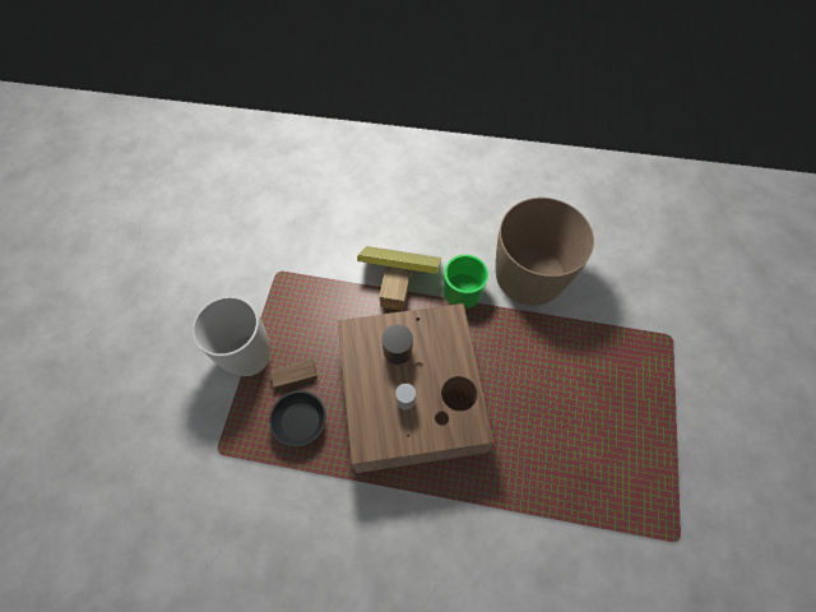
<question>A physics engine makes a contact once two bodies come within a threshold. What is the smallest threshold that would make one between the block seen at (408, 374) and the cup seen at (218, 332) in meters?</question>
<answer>about 0.109 m</answer>
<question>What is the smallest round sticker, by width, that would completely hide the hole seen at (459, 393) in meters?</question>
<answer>about 0.052 m</answer>
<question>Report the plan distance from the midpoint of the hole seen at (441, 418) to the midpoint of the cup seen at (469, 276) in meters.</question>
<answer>about 0.247 m</answer>
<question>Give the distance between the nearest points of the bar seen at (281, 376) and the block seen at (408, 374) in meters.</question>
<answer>about 0.046 m</answer>
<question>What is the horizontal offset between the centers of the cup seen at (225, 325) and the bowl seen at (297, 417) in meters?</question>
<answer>about 0.145 m</answer>
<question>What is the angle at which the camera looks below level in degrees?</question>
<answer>about 64°</answer>
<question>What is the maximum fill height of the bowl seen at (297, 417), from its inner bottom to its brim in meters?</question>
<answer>about 0.020 m</answer>
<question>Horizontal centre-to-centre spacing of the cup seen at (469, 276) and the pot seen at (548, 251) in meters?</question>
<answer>about 0.124 m</answer>
